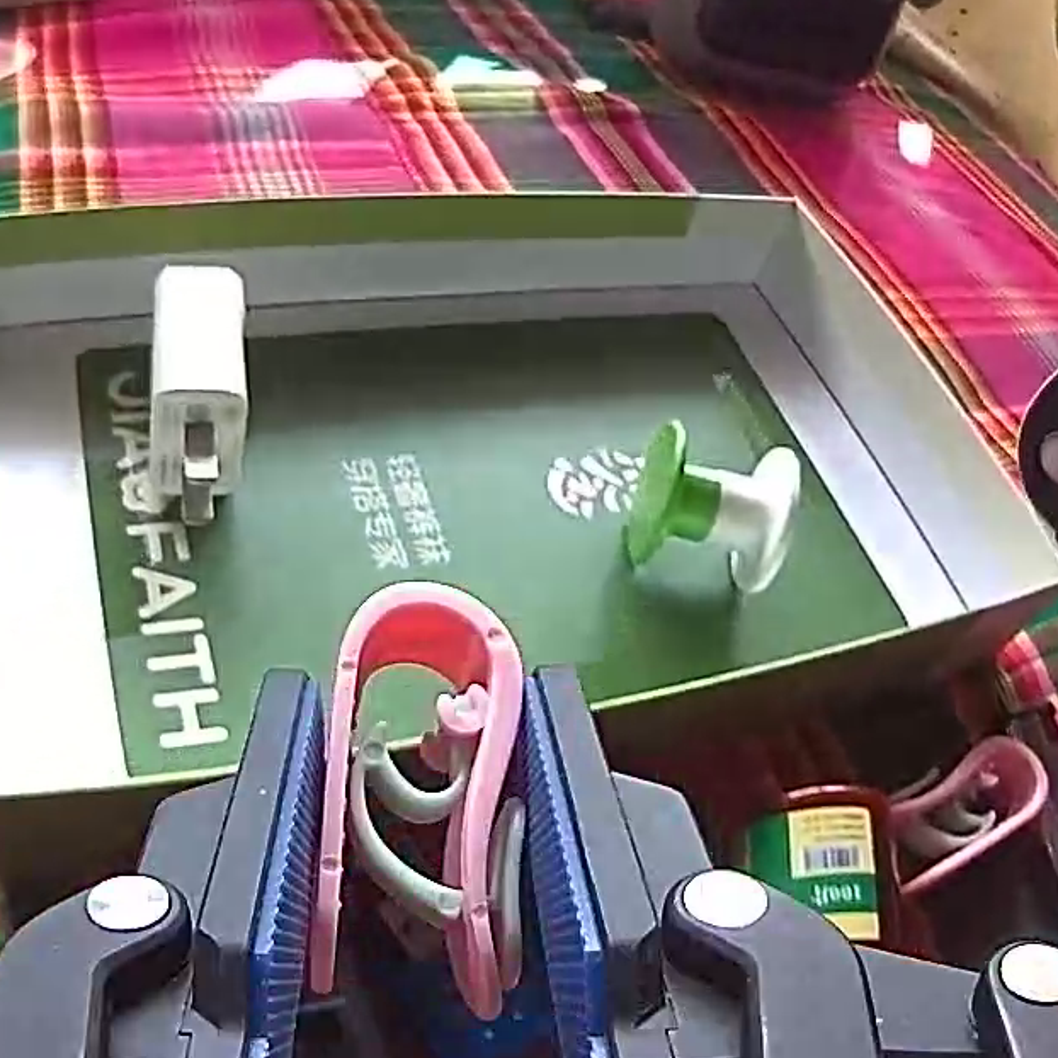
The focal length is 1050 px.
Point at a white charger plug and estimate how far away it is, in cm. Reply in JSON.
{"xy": [198, 410], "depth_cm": 21.1}
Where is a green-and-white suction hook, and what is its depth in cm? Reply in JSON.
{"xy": [696, 504], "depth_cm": 23.0}
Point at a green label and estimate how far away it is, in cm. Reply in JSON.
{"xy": [824, 866], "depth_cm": 16.1}
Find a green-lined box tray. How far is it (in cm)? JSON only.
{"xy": [926, 449], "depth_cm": 26.1}
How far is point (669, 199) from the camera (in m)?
0.290
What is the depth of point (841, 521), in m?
0.262
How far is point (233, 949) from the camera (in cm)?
7.5
